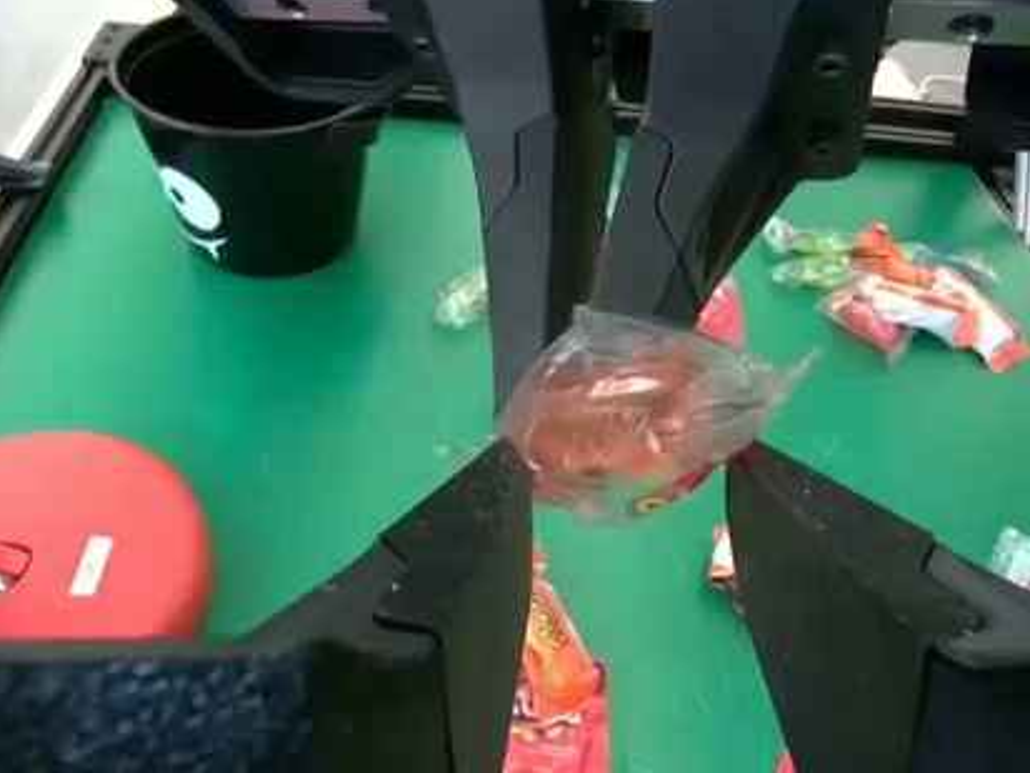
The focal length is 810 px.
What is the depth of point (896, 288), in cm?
55.8
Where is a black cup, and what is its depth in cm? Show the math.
Location: (261, 151)
Opposite edges: (132, 108), (356, 214)
Apparent size = sqrt((356 - 132)^2 + (214 - 108)^2) = 248 px
Physical size: about 13.3 cm
Distance from the camera = focal length * physical size / apparent size = 810 * 13.3 / 248 = 43.4 cm
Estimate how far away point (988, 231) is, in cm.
65.4
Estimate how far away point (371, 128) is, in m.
0.461
